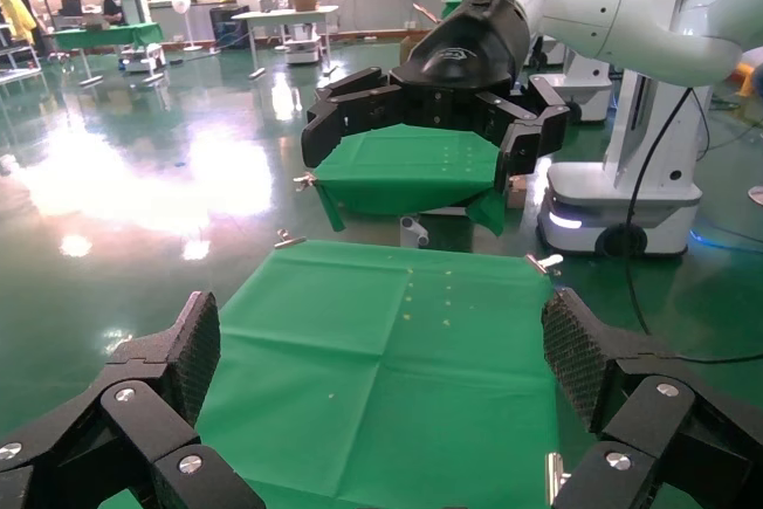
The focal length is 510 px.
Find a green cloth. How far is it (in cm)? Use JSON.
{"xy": [138, 34], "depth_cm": 698.0}
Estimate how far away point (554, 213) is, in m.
2.371
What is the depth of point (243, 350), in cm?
85.5
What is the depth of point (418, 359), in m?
0.835
